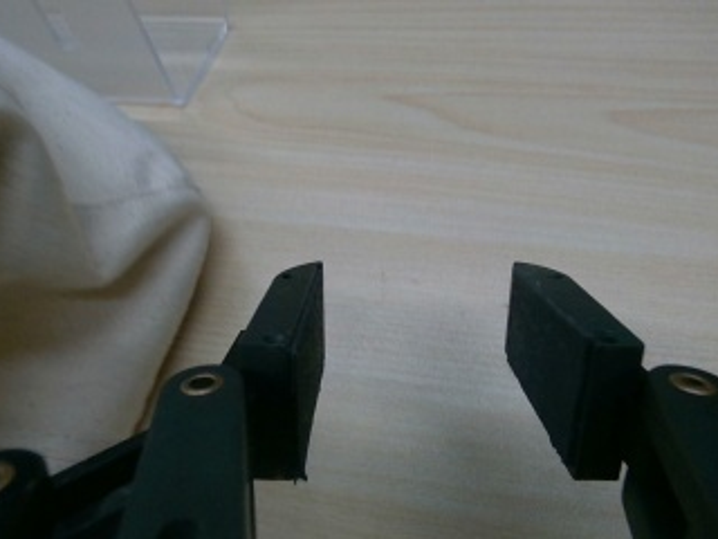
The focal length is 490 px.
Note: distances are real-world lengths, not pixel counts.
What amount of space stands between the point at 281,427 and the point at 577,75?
0.19 metres

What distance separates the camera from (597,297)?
0.458ft

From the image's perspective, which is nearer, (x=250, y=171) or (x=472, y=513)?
(x=472, y=513)

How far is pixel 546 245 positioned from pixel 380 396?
7.1 centimetres

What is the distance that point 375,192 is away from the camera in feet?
0.56

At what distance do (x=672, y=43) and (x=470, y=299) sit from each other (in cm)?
15.5

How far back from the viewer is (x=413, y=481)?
11.8 cm

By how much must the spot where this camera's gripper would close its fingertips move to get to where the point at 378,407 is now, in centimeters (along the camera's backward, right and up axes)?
(-1.7, -0.8, -3.0)

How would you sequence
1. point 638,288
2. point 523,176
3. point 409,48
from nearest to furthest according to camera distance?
1. point 638,288
2. point 523,176
3. point 409,48

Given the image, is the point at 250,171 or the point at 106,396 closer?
the point at 106,396

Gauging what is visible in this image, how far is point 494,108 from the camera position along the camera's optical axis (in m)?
0.19

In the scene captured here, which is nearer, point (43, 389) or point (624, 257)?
point (43, 389)

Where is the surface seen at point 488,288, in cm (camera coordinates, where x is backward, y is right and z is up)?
(-14.5, 3.9, -0.6)

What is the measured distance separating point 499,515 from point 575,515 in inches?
0.68

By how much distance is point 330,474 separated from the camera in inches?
4.77

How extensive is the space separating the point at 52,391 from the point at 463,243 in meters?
0.12

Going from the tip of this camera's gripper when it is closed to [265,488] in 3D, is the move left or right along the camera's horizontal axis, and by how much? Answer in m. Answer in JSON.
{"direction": "left", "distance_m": 0.036}

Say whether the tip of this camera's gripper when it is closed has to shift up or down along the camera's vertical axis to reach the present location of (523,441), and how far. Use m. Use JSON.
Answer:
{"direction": "down", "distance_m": 0.036}

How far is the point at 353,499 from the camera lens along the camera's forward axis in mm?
117

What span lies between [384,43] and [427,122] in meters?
0.06

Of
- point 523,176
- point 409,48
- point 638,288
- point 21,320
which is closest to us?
point 21,320

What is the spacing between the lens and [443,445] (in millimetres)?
122

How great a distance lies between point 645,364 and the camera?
12.7 cm

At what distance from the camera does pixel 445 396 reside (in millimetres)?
129

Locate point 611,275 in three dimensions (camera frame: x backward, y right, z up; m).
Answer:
(-0.143, 0.076, -0.002)

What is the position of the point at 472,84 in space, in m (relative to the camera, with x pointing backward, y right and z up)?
(-0.199, 0.047, 0.076)

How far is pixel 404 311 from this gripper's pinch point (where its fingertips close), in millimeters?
33
